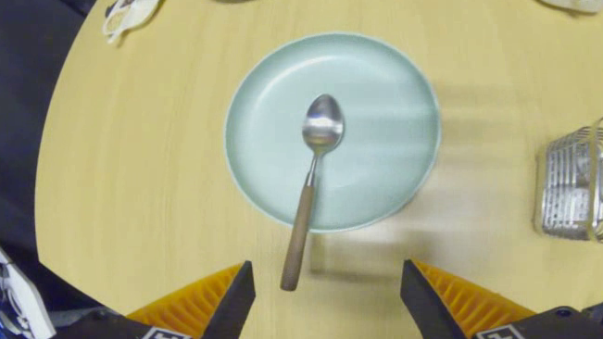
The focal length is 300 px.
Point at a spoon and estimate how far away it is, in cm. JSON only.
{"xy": [313, 177], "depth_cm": 25.2}
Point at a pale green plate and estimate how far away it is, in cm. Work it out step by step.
Position in the image: (374, 80)
Opposite edges: (224, 148), (440, 117)
Size in pixels = √((440 − 224)² + (148 − 117)²) = 218 px
Real size ≈ 20.3 cm
Depth = focal length × real size / size in pixels = 300 × 20.3 / 218 = 27.9 cm
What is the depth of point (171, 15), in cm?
40.1
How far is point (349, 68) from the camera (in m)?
0.290
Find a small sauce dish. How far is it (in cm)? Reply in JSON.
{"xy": [138, 3], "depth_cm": 41.5}
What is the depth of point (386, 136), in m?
0.265
